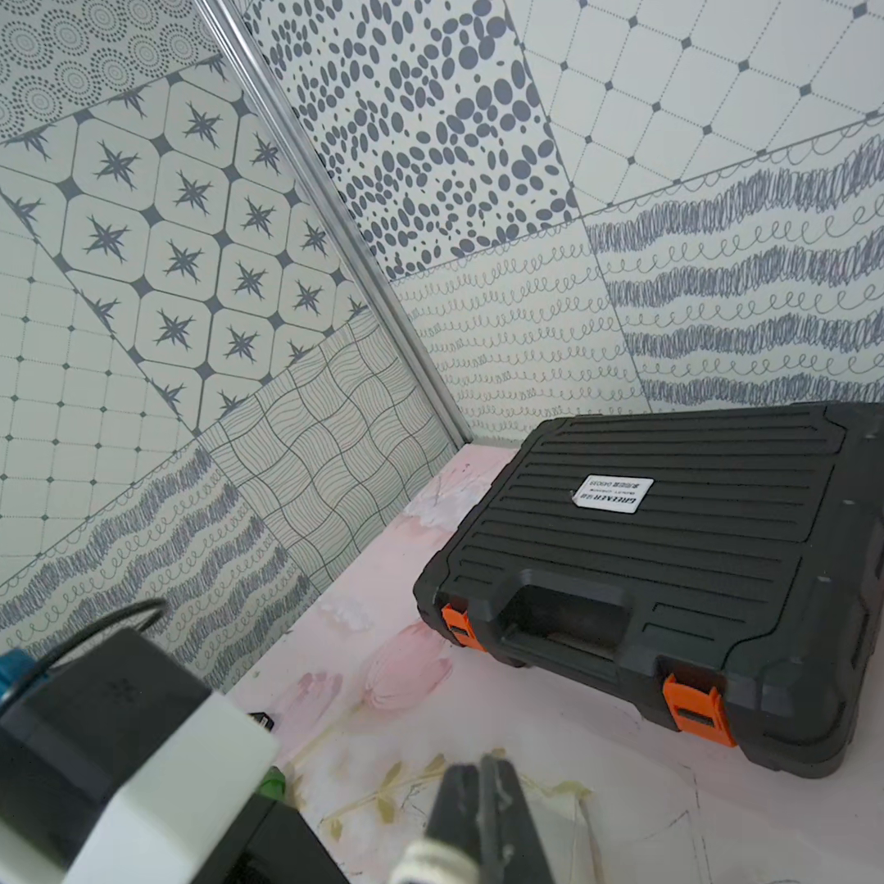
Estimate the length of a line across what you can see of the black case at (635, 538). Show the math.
Actual size ≈ 35.5 cm
Opposite edges: (480, 501), (883, 599)
Size in pixels = √((883 - 480)² + (599 - 501)²) = 415 px
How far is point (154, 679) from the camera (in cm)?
11.8
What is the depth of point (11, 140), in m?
0.58
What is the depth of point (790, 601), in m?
0.34
